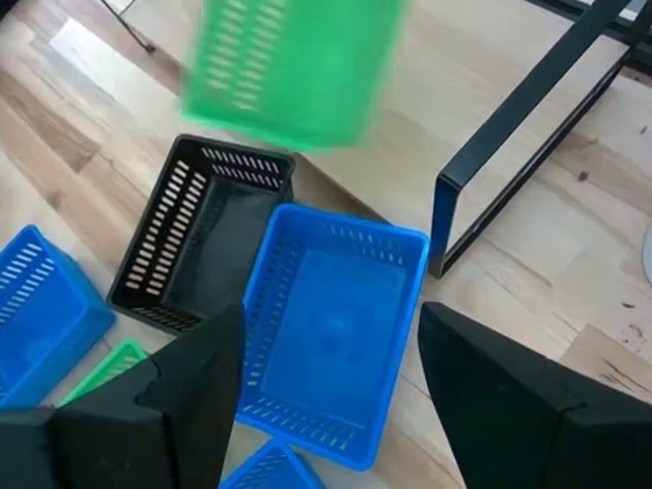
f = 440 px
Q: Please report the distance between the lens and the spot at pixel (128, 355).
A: 0.343 metres
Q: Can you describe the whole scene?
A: Several plastic baskets in blue, green and black sit on or above a light wood-look surface, and one green basket near the top is blurred. Two dark gripper fingers reach in from the bottom of the view. A black metal frame stands at the upper right.
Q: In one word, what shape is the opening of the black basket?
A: Rectangular
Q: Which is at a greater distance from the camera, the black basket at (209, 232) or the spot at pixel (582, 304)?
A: The black basket at (209, 232)
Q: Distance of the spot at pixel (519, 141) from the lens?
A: 0.319 metres
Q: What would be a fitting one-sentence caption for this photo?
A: Colorful plastic baskets are scattered on a wood-look floor beneath a robot gripper.
